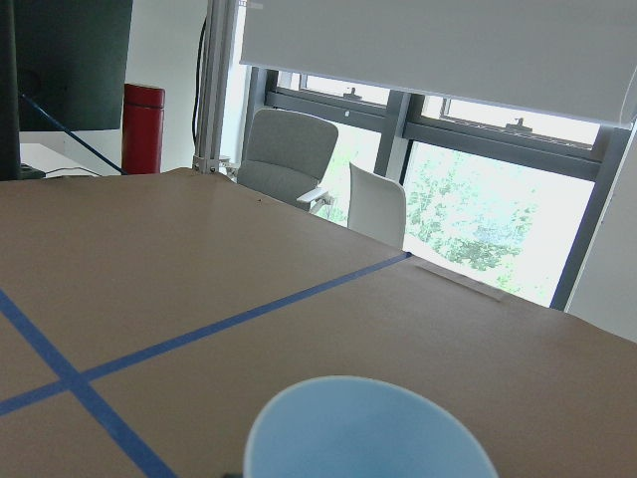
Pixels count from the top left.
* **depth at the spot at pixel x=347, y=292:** 441 millimeters
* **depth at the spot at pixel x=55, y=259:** 396 millimeters
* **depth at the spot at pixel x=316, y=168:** 2012 millimeters
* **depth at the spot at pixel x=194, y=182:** 729 millimeters
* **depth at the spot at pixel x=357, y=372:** 320 millimeters
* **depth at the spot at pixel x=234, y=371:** 294 millimeters
